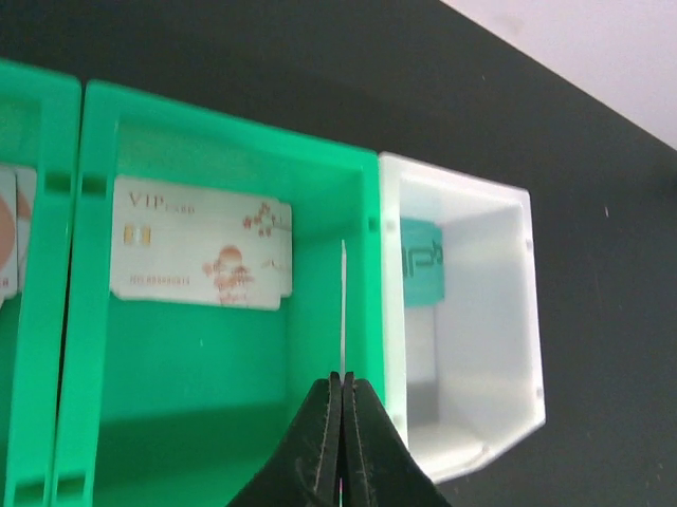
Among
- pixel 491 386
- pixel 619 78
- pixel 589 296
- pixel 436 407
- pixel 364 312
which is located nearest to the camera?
pixel 364 312

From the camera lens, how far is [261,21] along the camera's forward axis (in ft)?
0.858

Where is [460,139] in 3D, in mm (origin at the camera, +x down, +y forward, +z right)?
(-99, 352, 103)

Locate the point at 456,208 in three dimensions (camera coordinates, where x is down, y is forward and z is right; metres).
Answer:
(-0.030, 0.262, 0.074)

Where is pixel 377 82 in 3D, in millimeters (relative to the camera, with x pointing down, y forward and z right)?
(-129, 308, 28)

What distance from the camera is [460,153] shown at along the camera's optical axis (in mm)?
350

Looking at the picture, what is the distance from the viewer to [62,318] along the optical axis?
4.74 inches

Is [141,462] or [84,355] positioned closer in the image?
[84,355]

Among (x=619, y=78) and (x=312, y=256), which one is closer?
(x=312, y=256)

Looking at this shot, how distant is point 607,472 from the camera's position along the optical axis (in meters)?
0.417

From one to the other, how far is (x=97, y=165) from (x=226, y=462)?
158 mm

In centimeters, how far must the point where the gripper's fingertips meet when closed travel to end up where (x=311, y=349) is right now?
12.5

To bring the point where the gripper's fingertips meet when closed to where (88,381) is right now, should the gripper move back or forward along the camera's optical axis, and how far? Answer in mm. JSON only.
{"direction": "forward", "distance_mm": 26}

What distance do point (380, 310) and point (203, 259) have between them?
0.309ft

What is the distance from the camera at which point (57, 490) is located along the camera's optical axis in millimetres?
115

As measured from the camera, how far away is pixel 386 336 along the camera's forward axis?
0.185 metres

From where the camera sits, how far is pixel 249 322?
22.9 cm

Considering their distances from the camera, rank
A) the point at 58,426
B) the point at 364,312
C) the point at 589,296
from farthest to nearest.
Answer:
the point at 589,296, the point at 364,312, the point at 58,426

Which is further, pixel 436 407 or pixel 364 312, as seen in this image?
pixel 436 407

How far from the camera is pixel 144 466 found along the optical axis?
19.2cm

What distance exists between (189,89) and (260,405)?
0.180 meters

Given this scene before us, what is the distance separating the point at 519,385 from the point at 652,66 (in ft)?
1.391

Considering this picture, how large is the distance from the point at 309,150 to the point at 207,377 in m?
0.126

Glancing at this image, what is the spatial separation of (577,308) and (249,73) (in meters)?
0.382

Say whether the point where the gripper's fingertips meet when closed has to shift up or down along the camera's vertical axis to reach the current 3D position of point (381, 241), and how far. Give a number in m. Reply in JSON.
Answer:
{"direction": "up", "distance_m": 0.040}

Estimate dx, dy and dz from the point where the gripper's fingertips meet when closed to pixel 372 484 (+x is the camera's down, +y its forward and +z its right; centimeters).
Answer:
(-0.4, -4.2, 0.4)

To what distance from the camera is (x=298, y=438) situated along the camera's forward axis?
65 mm
